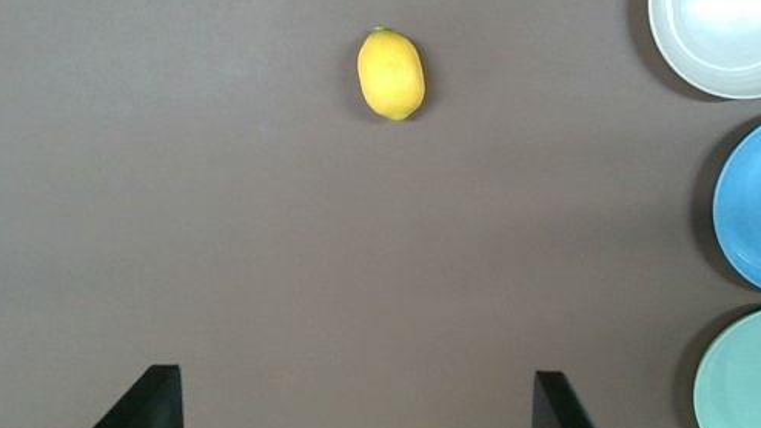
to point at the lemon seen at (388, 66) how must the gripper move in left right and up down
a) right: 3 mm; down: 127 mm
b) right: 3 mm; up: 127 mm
b) right: 3 mm; up: 127 mm
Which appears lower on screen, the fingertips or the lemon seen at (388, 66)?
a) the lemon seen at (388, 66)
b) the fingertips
b) the fingertips
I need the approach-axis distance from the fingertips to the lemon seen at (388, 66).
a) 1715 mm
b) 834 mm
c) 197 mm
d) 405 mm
d) 405 mm
